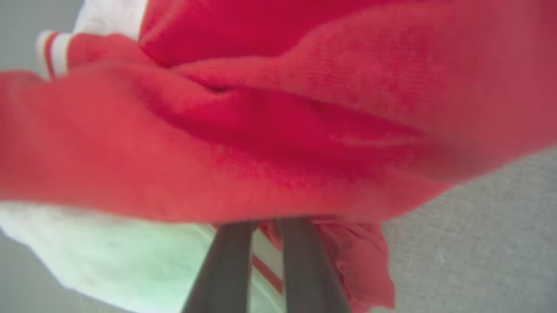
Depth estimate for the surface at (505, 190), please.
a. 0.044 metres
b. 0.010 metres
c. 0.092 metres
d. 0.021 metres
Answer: c. 0.092 metres
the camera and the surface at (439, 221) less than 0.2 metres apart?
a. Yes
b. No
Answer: a. Yes
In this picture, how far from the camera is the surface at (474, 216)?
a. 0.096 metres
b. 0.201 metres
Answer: a. 0.096 metres
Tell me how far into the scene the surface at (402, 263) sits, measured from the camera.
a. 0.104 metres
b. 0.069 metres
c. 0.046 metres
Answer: a. 0.104 metres
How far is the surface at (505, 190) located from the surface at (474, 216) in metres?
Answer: 0.018 metres
